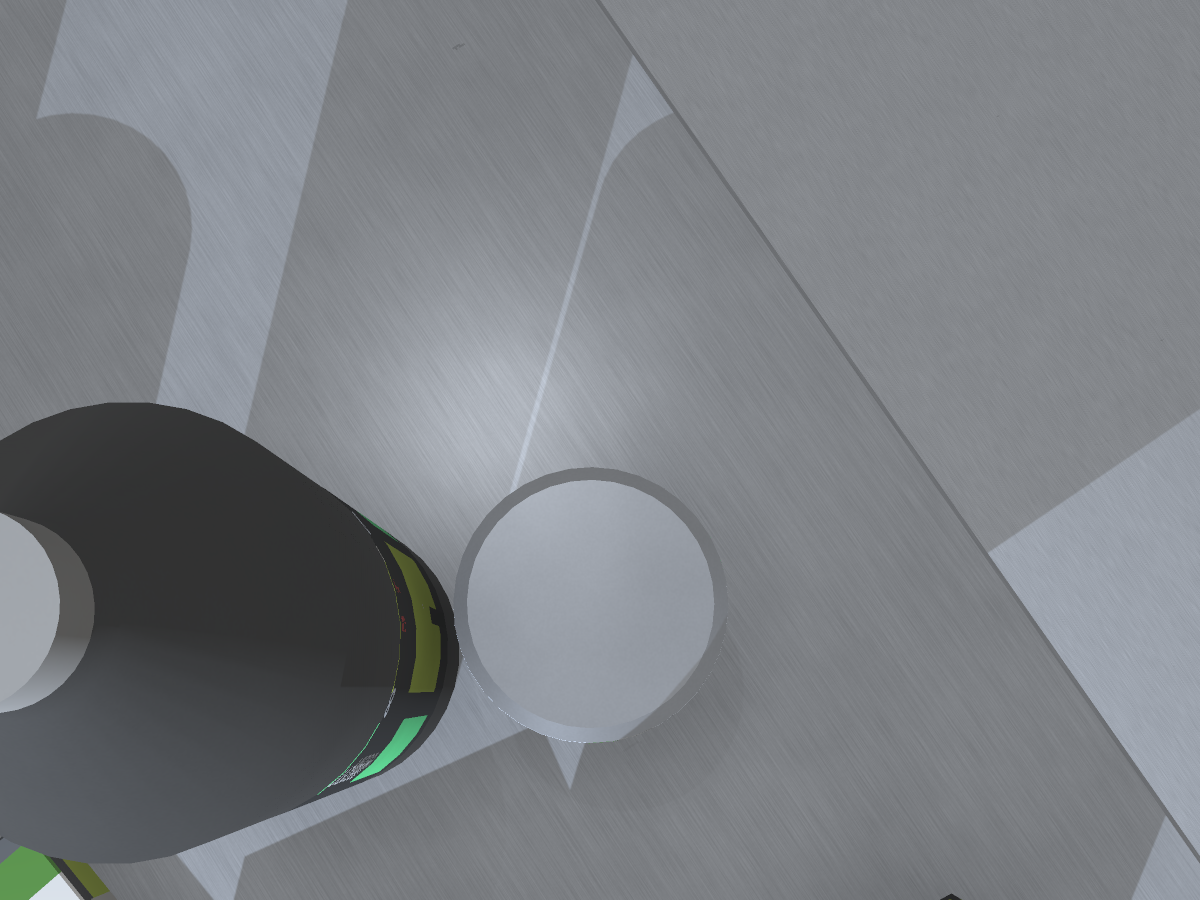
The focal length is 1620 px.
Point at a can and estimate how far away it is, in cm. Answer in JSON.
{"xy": [590, 605], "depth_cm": 43.2}
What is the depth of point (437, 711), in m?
0.510
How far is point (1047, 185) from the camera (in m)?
1.537
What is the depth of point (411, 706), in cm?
43.4
